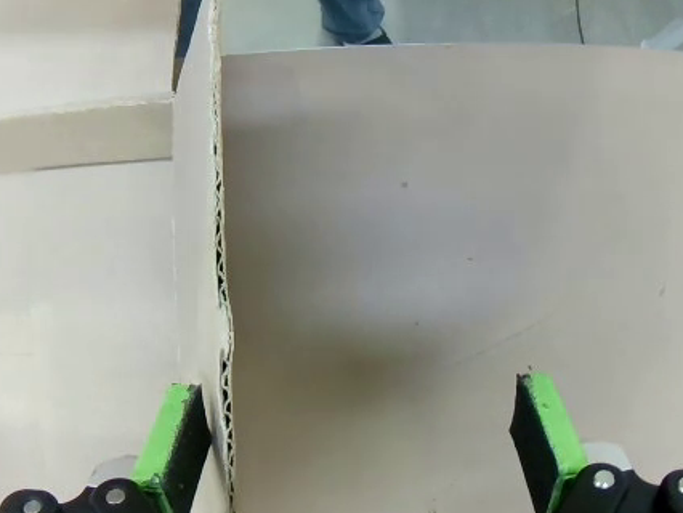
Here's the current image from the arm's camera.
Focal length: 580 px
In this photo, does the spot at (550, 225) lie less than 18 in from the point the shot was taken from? Yes
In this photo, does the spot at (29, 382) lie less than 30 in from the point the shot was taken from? Yes
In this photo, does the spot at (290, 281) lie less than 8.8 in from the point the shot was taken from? No
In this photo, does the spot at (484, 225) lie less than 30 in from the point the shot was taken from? Yes
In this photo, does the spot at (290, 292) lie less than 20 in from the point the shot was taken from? Yes
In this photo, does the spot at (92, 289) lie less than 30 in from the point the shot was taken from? Yes
